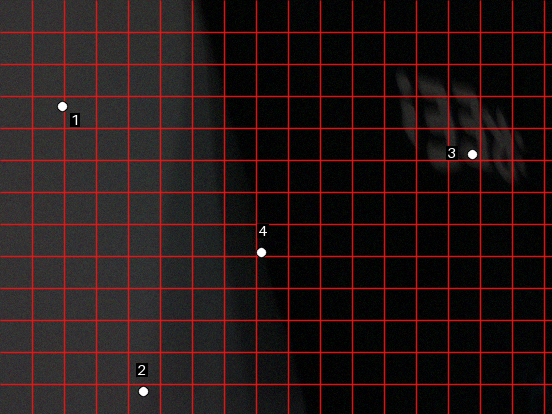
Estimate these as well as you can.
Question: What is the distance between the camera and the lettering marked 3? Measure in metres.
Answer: 0.325 metres.

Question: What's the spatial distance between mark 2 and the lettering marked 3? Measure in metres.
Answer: 0.246 metres.

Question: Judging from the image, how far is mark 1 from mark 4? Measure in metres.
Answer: 0.089 metres.

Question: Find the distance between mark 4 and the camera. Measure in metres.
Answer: 0.208 metres.

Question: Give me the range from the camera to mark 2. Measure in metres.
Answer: 0.165 metres.

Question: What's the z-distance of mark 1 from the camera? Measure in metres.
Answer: 0.166 metres.

